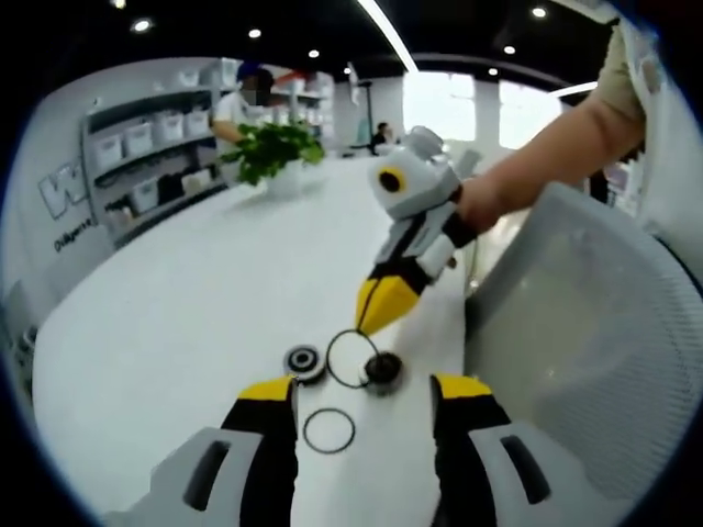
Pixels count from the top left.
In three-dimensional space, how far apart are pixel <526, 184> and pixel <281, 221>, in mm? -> 540
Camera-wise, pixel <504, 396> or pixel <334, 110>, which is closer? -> pixel <504, 396>
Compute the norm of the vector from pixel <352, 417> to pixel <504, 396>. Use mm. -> 149
